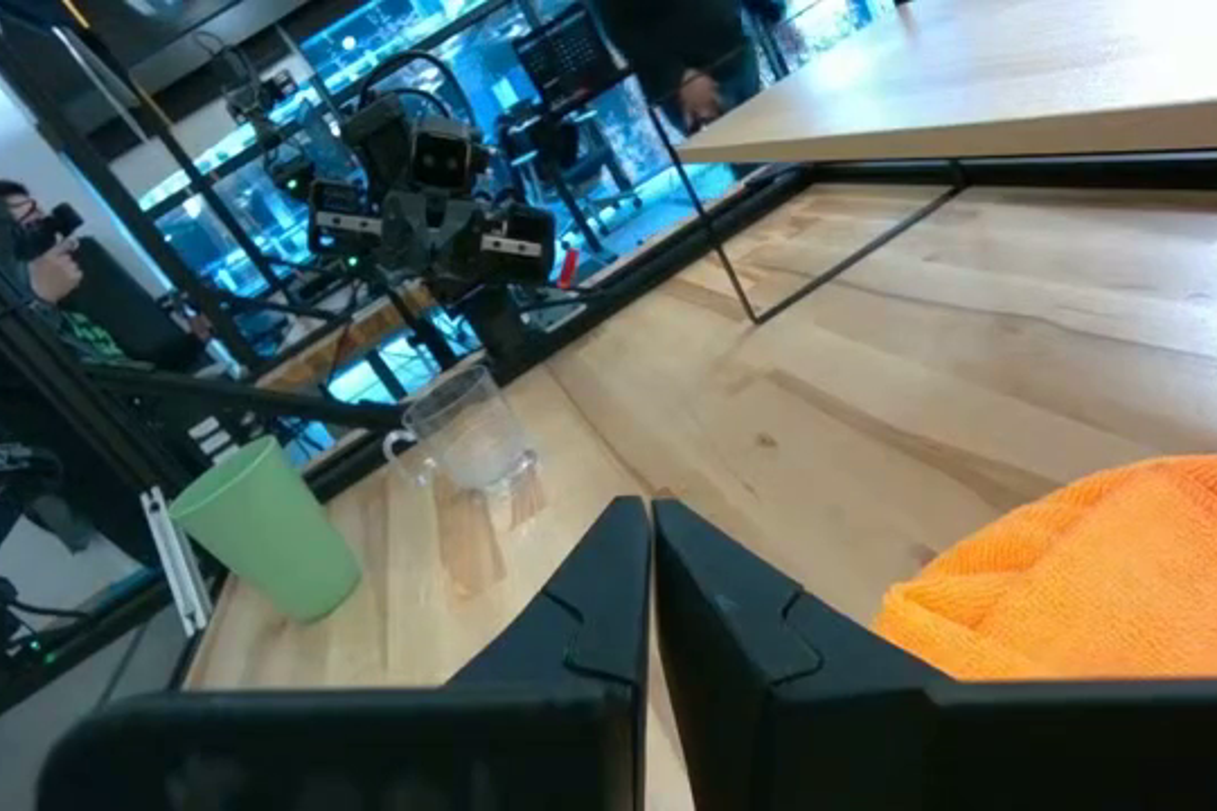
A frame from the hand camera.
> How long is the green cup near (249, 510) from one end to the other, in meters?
0.137
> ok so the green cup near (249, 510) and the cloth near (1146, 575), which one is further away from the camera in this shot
green cup
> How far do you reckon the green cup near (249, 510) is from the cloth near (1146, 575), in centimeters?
47.9
